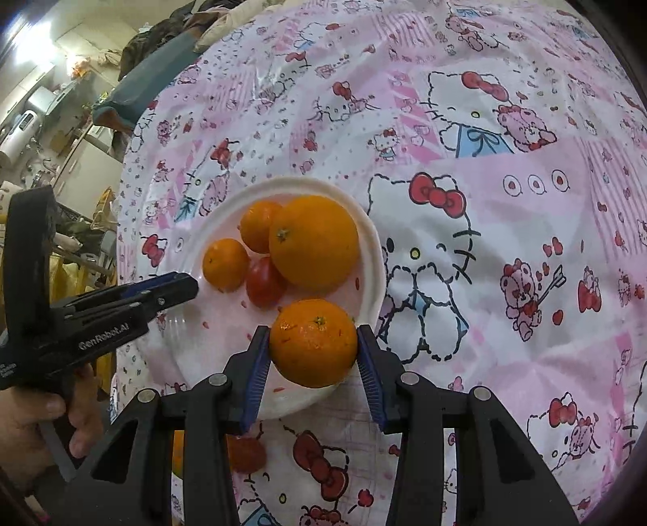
The estimated depth of the spot at pixel (244, 189) from the camera is 0.227 metres.
The distance between the lens and the spot at pixel (152, 395) is 0.061 metres.
From the lens, the spot at pixel (428, 172) is about 0.163 metres away.
In the real scene, the spot at pixel (244, 189) and the spot at pixel (230, 298) are separated by 0.104 metres, point to point.
A string stretched from the spot at pixel (152, 395) to the spot at pixel (242, 413) would measure 0.031 metres.
The spot at pixel (241, 474) sits 0.157 metres from the camera.
A string stretched from the spot at pixel (428, 172) to the spot at pixel (241, 474) would measure 0.292 metres.
